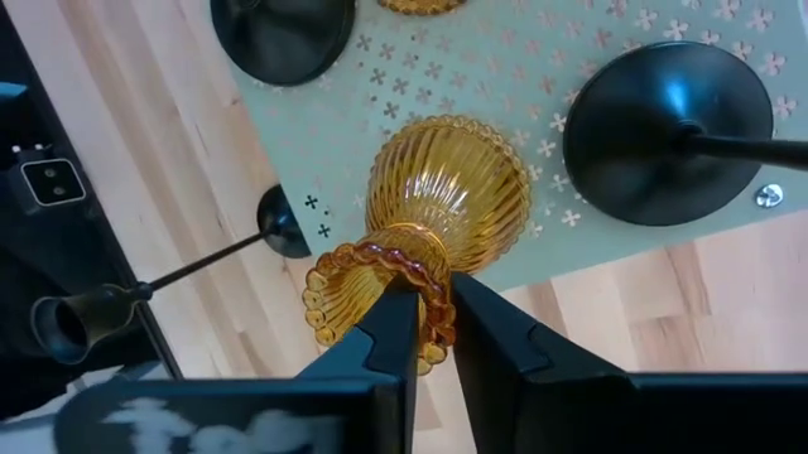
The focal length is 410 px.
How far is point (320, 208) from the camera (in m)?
0.206
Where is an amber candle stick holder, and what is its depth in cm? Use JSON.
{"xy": [447, 208], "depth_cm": 12.2}
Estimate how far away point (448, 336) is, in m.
0.097
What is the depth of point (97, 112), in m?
0.398
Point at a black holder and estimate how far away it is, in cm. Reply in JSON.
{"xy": [669, 144], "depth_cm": 13.3}
